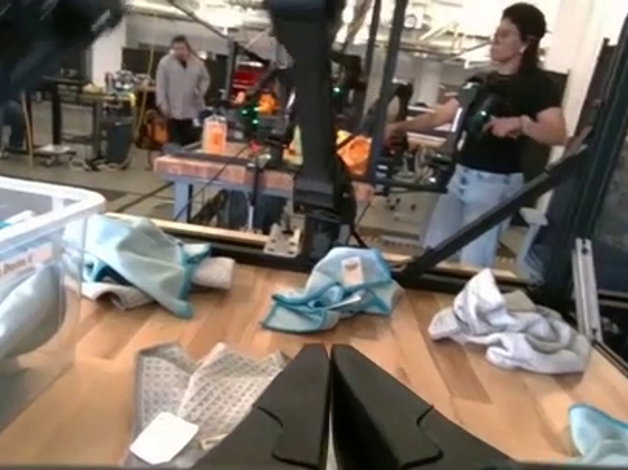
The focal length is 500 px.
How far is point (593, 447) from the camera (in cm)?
38.5
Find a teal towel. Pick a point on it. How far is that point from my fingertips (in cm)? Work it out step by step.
Where the fingertips would meet: pixel (332, 371), depth ~ 11.0 cm
Teal towel: pixel (350, 288), depth ~ 61.6 cm
Ahead = object depth - fingertip depth = 61.6 - 11.0 = 50.6 cm
Right of the fingertips ~ 6.8 cm
Down from the fingertips ~ -1.3 cm
Distance = sqrt(ahead**2 + right**2 + down**2) = sqrt(50.6**2 + 6.8**2 + (-1.3)**2) = 51.1 cm
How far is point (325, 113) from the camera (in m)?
0.620
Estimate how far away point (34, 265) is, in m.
0.344
